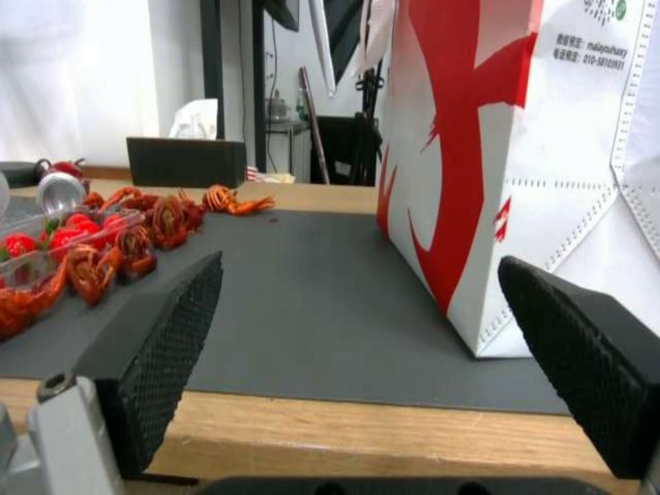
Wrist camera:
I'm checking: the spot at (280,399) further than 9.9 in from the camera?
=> no
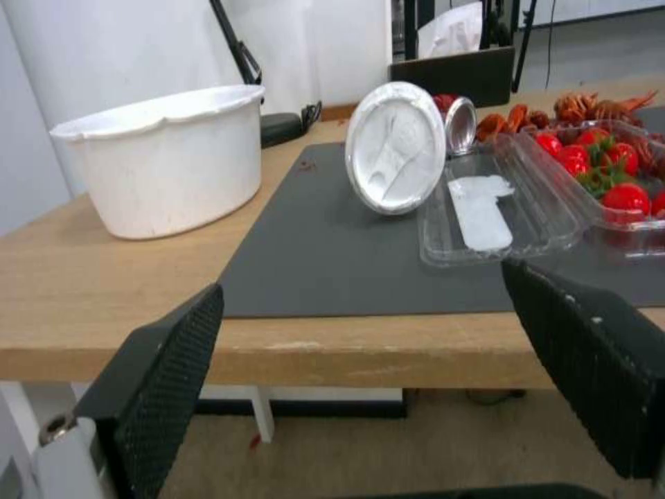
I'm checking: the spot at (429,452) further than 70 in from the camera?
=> no
